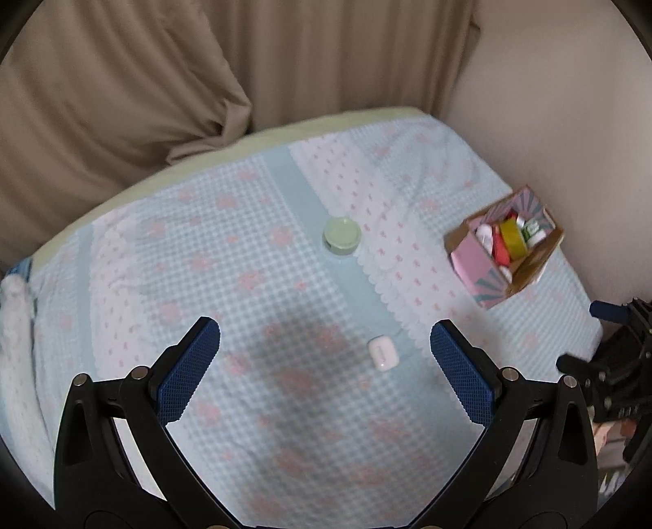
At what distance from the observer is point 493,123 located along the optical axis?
2.317ft

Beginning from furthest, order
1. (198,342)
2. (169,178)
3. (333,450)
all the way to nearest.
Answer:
1. (169,178)
2. (333,450)
3. (198,342)

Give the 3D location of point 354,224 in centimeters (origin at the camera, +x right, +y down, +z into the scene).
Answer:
(5.8, -6.0, 49.8)

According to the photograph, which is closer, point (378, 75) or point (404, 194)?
point (404, 194)

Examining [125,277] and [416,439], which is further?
[125,277]

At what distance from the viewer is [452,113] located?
0.86 meters

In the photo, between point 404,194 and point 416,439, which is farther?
point 404,194

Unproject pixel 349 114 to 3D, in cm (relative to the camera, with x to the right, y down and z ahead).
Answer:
(8.3, -49.9, 79.0)

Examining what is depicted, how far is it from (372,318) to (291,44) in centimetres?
71.5

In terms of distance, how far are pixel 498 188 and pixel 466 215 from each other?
0.21 meters

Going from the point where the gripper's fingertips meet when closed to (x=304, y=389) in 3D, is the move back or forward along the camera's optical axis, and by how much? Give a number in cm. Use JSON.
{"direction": "forward", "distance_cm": 24.2}

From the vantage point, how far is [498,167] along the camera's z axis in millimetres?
777

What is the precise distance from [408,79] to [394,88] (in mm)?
71

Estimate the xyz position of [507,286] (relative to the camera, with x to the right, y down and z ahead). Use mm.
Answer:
(335, 59, 370)

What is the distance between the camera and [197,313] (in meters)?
0.42

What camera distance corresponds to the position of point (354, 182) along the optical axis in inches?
23.80

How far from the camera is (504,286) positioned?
37.8 cm

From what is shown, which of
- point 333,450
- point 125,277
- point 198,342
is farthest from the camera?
point 125,277

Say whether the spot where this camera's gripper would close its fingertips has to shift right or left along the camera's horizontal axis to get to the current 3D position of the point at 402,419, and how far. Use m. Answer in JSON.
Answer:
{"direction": "right", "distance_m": 0.132}

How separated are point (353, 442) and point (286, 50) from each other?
2.953ft

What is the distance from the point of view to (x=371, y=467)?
302 mm

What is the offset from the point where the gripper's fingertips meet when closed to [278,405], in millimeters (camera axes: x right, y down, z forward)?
(-78, 214, 224)

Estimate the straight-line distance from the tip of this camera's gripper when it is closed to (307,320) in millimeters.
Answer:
317

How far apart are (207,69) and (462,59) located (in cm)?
91.7

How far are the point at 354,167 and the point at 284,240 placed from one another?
28.3cm

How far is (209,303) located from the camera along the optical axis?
43.3cm

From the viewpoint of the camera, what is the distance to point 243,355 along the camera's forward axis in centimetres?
39.3
